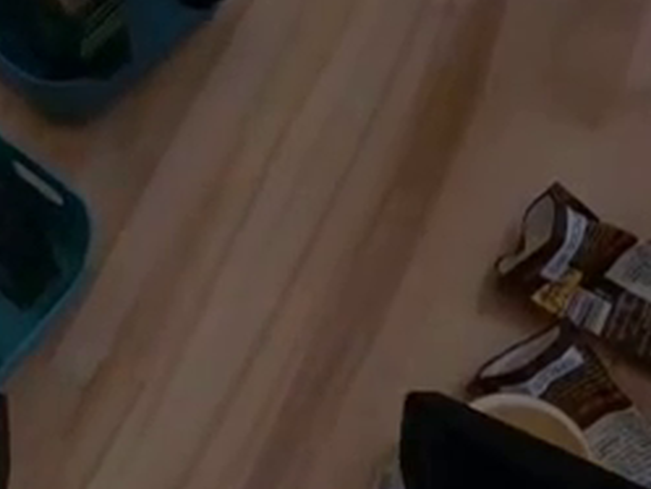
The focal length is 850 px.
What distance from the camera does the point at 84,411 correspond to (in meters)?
0.408

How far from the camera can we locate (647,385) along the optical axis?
46.3cm

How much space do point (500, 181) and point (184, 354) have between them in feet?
0.648

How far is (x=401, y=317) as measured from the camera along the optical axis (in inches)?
17.91

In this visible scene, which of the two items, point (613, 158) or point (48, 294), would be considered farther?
point (613, 158)

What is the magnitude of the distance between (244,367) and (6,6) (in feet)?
0.758

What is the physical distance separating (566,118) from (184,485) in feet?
0.960

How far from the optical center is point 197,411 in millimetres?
418

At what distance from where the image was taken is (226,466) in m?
0.411

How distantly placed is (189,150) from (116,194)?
4.9 cm

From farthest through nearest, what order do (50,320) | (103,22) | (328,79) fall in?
(328,79), (103,22), (50,320)

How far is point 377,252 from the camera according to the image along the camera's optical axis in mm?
466

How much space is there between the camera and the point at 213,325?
43.6 centimetres

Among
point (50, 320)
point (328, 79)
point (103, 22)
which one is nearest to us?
point (50, 320)

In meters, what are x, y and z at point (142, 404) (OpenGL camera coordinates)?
(-0.091, -0.080, -0.414)

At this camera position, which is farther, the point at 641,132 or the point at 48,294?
the point at 641,132

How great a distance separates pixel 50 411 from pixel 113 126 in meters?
0.165

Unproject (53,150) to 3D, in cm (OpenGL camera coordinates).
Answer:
(-15.1, 5.3, -45.8)

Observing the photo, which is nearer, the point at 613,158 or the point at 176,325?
the point at 176,325

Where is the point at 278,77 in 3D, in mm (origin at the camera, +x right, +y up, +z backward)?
(-29, 96, -497)

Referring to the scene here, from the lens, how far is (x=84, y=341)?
421 mm

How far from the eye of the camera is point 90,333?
0.423 metres

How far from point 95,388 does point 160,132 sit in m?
0.150
